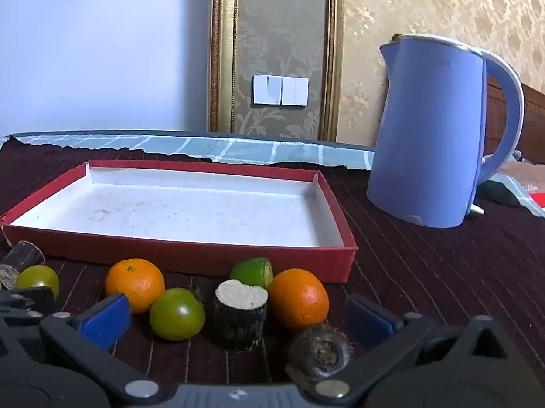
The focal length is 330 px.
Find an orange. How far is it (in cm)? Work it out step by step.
Position in the image: (299, 302)
Endpoints: (270, 308), (324, 288)
Size in pixels = √((324 - 270)² + (308 - 288)²) = 58 px
True size ≈ 3.6 cm
Depth = focal length · true size / size in pixels = 330 · 3.6 / 58 = 20.5 cm
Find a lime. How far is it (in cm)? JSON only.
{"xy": [178, 316], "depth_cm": 18.6}
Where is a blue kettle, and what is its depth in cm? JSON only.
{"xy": [427, 167], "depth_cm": 33.1}
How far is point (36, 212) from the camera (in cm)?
31.0
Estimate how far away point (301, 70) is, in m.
0.922
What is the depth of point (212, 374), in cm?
17.3
